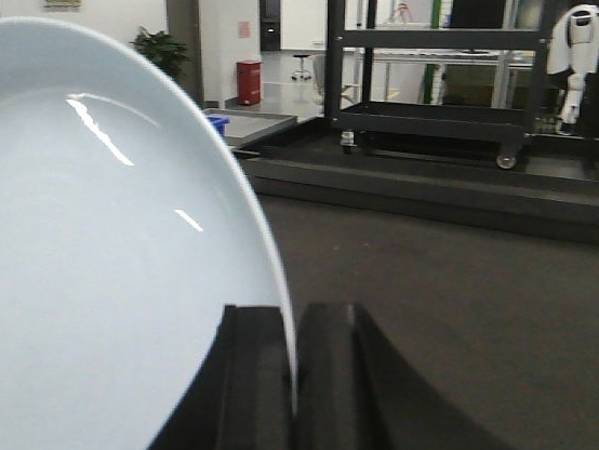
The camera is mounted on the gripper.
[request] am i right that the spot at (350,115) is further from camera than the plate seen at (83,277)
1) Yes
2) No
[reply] 1)
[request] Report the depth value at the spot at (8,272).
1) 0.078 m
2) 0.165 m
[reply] 2)
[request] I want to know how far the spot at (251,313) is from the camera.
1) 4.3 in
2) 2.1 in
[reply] 1)
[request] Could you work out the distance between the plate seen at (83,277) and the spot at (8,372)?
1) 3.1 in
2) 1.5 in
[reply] 2)
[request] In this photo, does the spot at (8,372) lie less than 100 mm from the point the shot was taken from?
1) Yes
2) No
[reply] 2)
